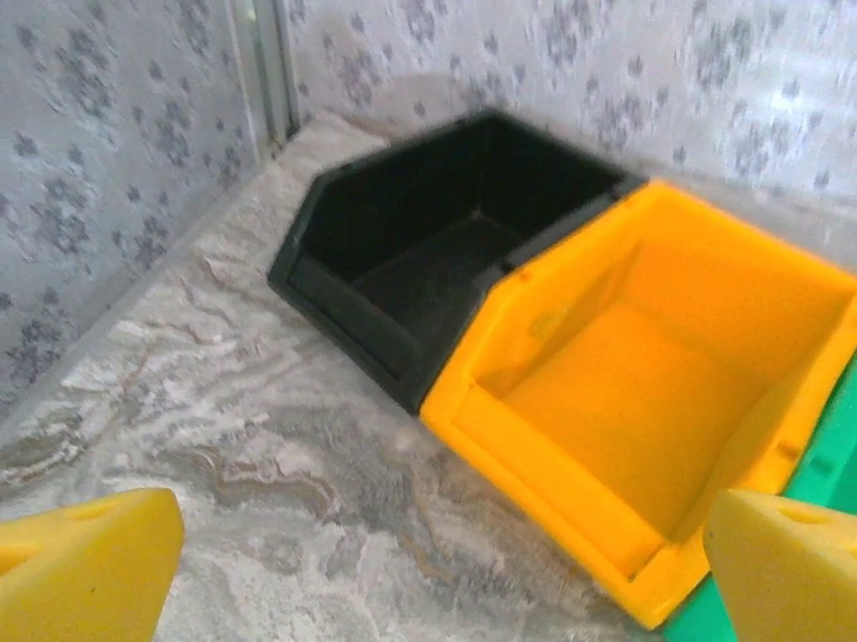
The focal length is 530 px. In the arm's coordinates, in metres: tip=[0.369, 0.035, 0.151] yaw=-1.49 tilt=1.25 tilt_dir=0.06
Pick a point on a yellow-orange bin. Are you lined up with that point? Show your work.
Yellow-orange bin: at (650, 368)
Where the gripper would land if it went straight down: below the picture
Gap right in the picture: about 0.128 m
Gap up in the picture: about 0.154 m
Picture right, in the arm's axes = (cos(yaw), sin(yaw)) = (cos(-1.49), sin(-1.49)) = (0.081, -0.997)
Picture up, in the arm's axes = (-sin(yaw), cos(yaw)) = (0.997, 0.081)
Move = gap right * picture right + gap up * picture up = 0.128 * (0.081, -0.997) + 0.154 * (0.997, 0.081) = (0.164, -0.115) m
New position = tip + move = (0.369, 0.035) + (0.164, -0.115) = (0.533, -0.080) m
Length of the move = sqrt(0.164^2 + (-0.115)^2) = 0.200 m
Lined up (within 0.02 m)? 0.200 >= 0.02, so no
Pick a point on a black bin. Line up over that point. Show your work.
Black bin: at (403, 234)
Where the gripper would land if it went straight down: below the picture
Gap right in the picture: about -0.016 m
Gap up in the picture: about 0.243 m
Picture right, in the arm's axes = (cos(yaw), sin(yaw)) = (cos(-1.49), sin(-1.49)) = (0.081, -0.997)
Picture up, in the arm's axes = (-sin(yaw), cos(yaw)) = (0.997, 0.081)
Move = gap right * picture right + gap up * picture up = -0.016 * (0.081, -0.997) + 0.243 * (0.997, 0.081) = (0.241, 0.036) m
New position = tip + move = (0.369, 0.035) + (0.241, 0.036) = (0.610, 0.071) m
Length of the move = sqrt(0.241^2 + 0.036^2) = 0.244 m
Lined up to begin with (within 0.02 m)? 0.244 >= 0.02, so no
